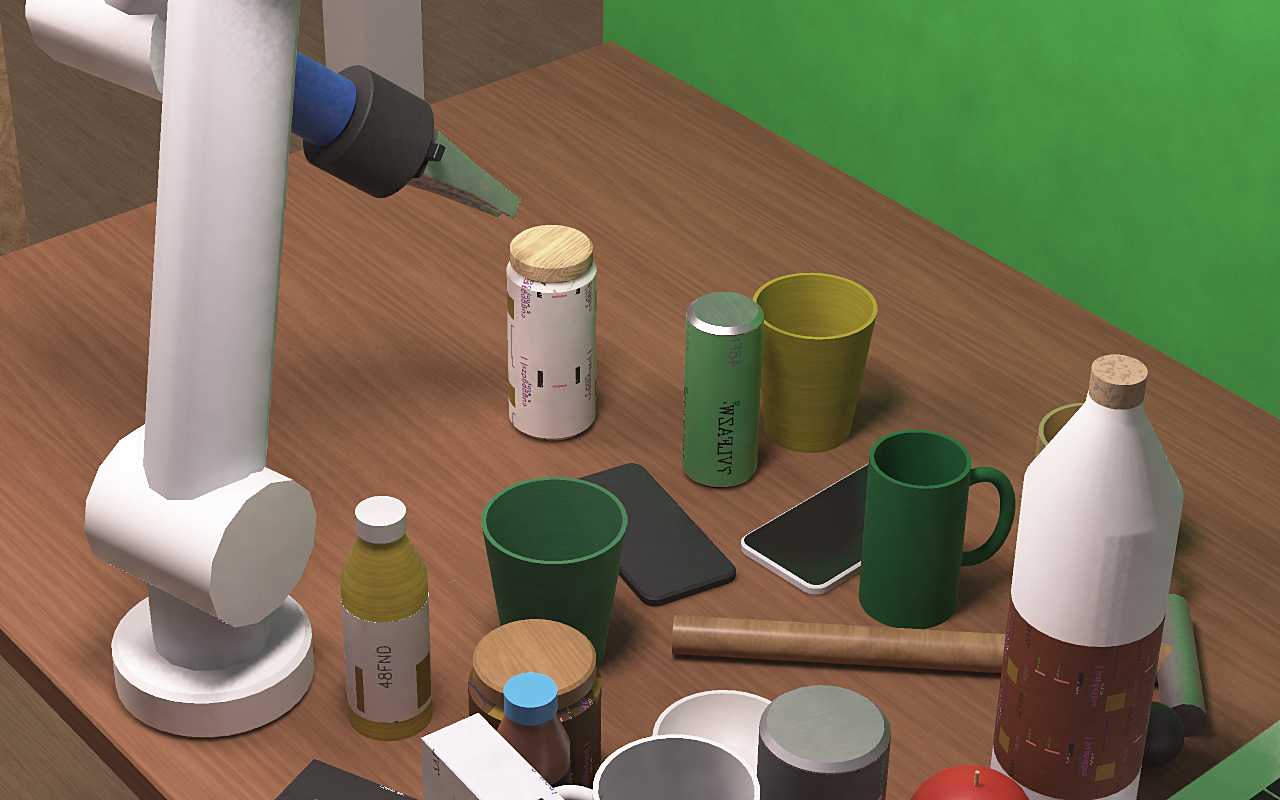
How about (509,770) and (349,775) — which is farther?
(349,775)

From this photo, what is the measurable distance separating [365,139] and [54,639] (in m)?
0.381

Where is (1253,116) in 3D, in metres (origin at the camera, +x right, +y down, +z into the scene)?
(0.429, -0.198, 1.877)

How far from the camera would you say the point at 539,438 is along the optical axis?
192.2 centimetres

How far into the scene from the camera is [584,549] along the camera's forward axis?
1.721m

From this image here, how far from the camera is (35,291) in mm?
2081

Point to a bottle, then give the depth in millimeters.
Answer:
(1089, 598), 1477 millimeters

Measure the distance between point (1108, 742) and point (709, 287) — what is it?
666 millimetres

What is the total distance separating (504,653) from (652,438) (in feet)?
1.285

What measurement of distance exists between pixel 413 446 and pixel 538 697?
460mm

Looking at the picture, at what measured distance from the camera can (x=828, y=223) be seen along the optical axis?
86.03 inches

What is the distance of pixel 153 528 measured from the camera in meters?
1.592

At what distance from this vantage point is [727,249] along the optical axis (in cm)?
214.9

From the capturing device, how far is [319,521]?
1840mm

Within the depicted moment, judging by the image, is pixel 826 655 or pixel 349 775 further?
pixel 826 655

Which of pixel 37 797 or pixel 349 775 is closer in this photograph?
pixel 349 775

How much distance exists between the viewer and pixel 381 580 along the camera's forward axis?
5.216 feet

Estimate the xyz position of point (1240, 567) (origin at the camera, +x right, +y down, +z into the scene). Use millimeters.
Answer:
(405, 113, 1812)

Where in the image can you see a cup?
(813,358)
